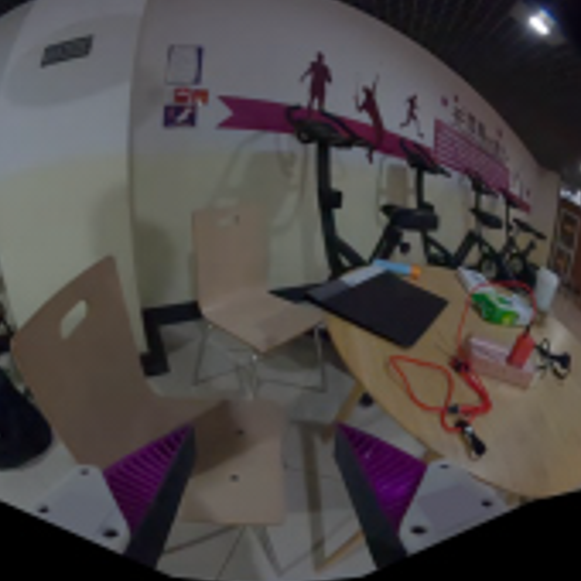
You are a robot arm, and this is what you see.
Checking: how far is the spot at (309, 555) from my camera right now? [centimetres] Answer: Somewhere near 69.8cm.
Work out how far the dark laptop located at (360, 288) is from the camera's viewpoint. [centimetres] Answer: Looks like 67.1cm.
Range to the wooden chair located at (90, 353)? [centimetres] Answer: Estimated at 48.4cm.
